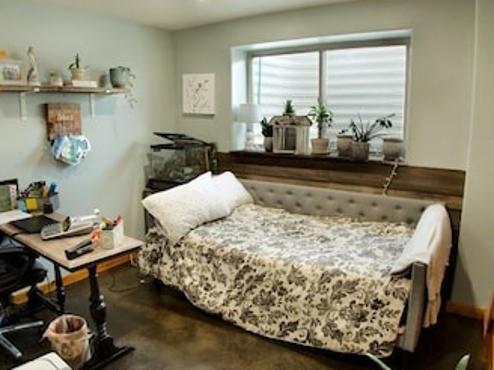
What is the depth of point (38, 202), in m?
3.182
